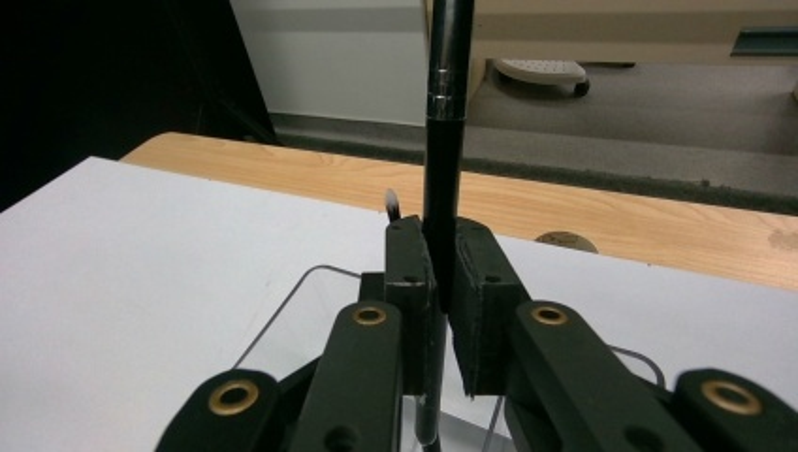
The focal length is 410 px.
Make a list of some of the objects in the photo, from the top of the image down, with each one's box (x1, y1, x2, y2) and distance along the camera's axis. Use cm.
- white paper sheet: [0, 158, 798, 450], 32.2 cm
- clear plastic box: [235, 266, 516, 452], 16.3 cm

